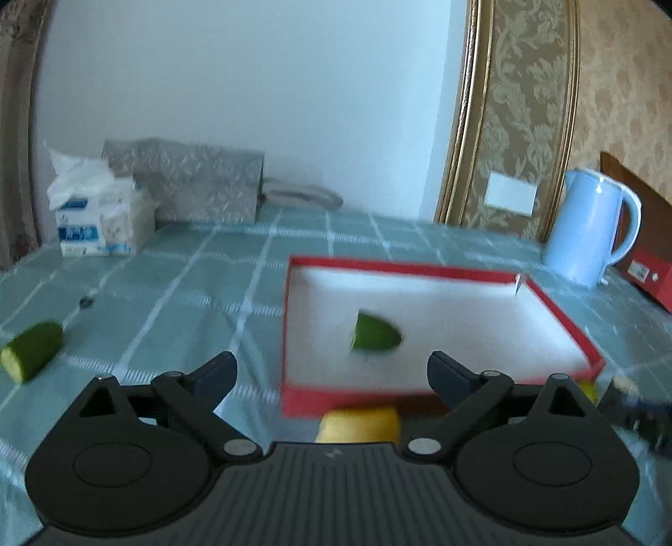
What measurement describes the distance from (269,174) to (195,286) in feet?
1.713

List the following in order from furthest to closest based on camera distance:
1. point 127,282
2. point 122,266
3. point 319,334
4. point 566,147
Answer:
1. point 566,147
2. point 122,266
3. point 127,282
4. point 319,334

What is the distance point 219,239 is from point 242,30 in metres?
0.579

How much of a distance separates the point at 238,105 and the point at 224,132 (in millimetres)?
77

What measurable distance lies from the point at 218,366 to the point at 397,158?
0.771 m

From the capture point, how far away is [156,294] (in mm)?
294

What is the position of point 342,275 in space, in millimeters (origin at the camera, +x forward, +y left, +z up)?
(359, -10, 5)

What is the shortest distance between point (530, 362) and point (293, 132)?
2.307 feet

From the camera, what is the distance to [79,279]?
11.37 inches

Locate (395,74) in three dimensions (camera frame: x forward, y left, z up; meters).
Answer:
(0.666, -0.157, 0.521)

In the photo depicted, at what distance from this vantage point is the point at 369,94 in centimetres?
68.8

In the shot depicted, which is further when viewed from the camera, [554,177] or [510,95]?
[554,177]

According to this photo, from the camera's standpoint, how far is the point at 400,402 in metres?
0.191

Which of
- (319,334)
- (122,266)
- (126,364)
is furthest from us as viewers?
(122,266)

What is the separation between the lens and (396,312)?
0.327 meters

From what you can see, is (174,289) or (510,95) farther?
(510,95)

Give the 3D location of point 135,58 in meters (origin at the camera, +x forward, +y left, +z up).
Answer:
(0.558, 0.531, 0.595)

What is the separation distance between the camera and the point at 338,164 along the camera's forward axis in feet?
2.512

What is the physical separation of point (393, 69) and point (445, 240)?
0.465m

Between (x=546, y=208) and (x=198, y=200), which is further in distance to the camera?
(x=546, y=208)

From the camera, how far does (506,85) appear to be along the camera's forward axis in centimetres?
60.1

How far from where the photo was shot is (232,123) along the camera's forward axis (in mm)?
690

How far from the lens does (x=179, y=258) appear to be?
37.0 cm
